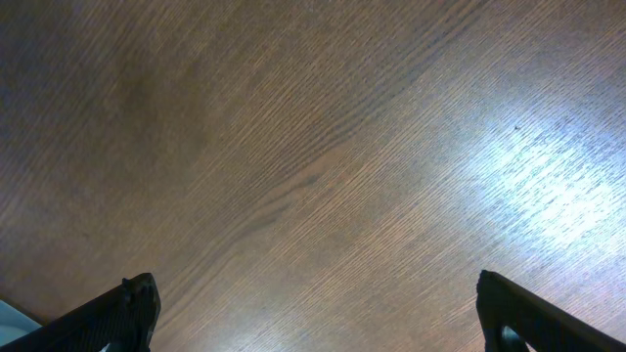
From where the picture was taken, the spot at (40,212) is about 28.8 centimeters away.
The segment joining the spot at (171,34) and the spot at (104,189) has a length of 14.7 centimeters.
The spot at (405,58) sits 23.3 centimeters from the camera.
